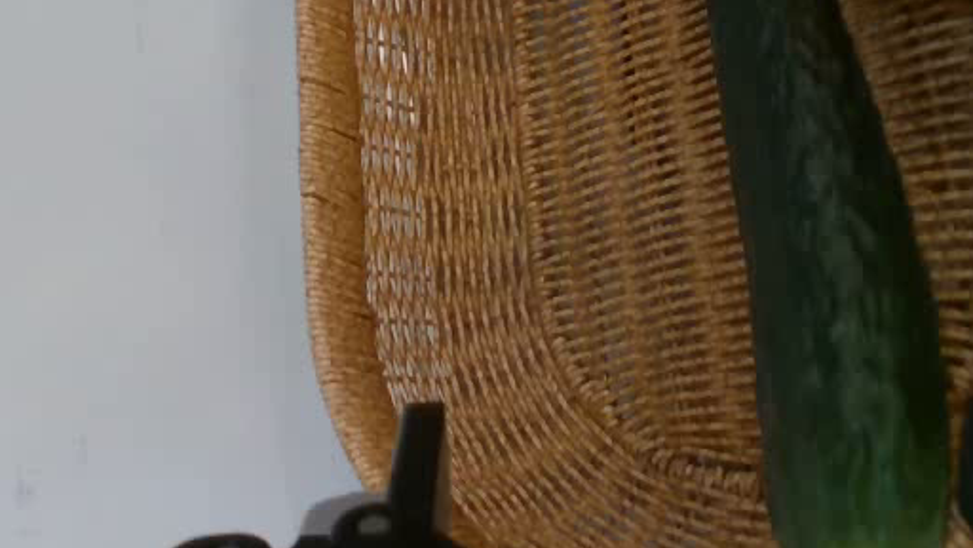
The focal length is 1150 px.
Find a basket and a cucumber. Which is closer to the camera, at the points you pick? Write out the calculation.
Basket: pixel (527, 259), depth ≈ 41.5 cm
Cucumber: pixel (852, 379), depth ≈ 23.4 cm
Depths: 23.4 < 41.5
Closer to the camera: cucumber
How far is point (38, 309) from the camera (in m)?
0.450
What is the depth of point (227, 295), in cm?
50.8
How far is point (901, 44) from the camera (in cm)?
33.6
